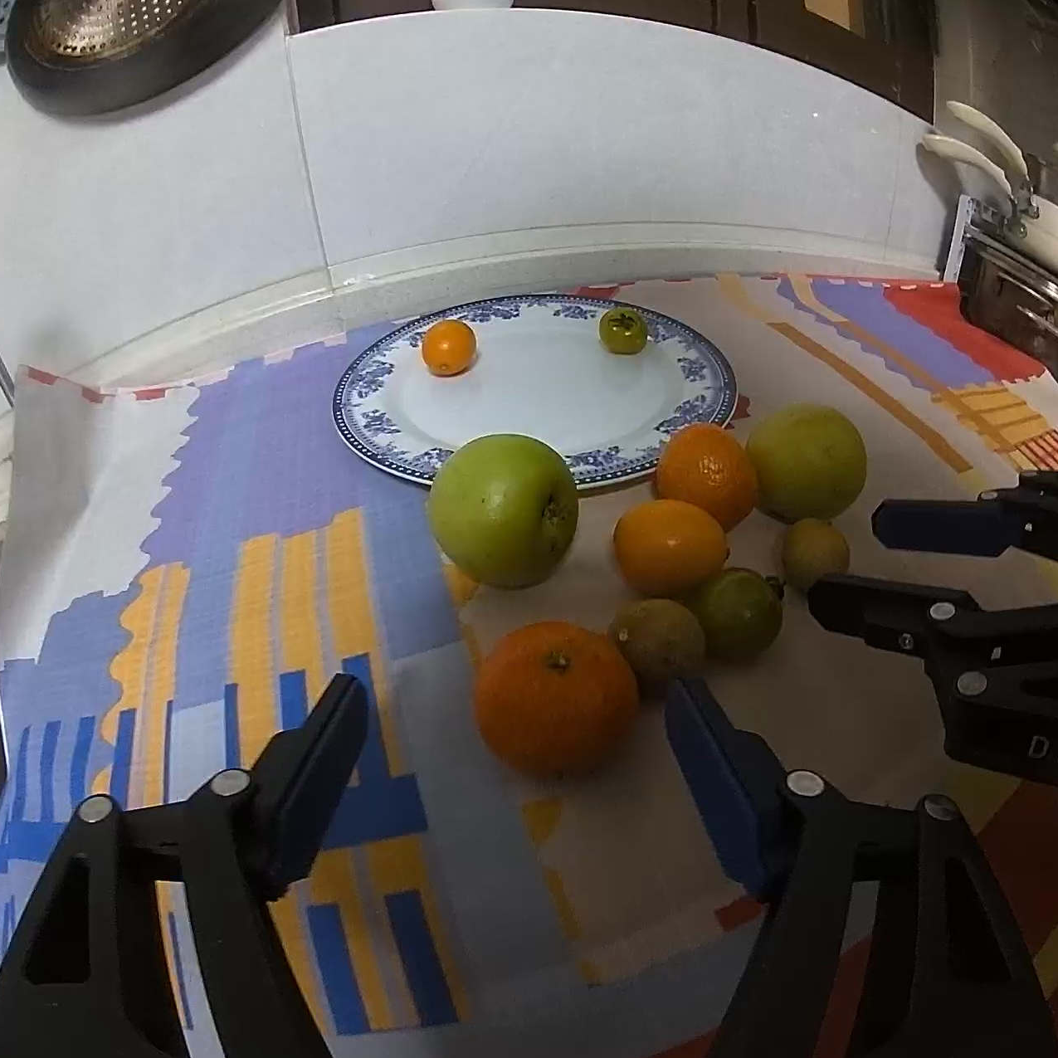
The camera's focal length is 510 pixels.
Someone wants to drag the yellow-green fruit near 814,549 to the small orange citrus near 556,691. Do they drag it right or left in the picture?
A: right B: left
B: left
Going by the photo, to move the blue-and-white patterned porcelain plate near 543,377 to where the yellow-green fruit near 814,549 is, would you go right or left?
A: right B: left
A: right
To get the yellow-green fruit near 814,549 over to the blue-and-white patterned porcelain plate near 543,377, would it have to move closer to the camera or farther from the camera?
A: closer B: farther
B: farther
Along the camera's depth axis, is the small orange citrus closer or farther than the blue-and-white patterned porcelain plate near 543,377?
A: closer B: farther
A: closer
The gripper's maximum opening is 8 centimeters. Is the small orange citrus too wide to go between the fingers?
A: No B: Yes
A: No
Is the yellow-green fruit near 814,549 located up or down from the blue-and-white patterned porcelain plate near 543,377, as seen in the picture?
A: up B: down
B: down
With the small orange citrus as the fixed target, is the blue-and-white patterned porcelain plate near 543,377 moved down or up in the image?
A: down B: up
A: down
